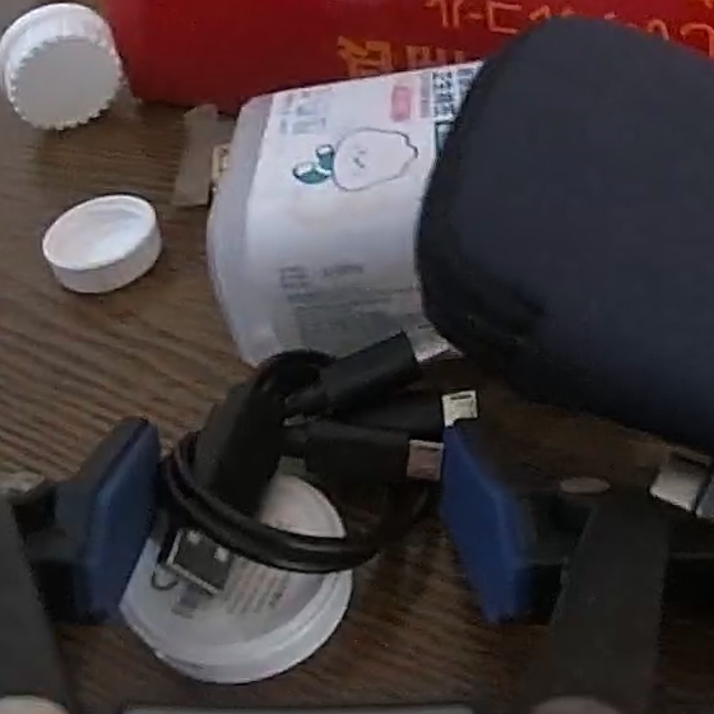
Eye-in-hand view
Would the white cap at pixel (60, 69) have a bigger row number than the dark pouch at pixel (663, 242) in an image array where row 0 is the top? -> no
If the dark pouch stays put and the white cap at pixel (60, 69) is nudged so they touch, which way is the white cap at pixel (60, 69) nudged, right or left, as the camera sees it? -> right
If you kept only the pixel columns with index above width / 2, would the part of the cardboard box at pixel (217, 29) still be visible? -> no
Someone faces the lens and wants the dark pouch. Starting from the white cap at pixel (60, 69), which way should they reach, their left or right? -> left
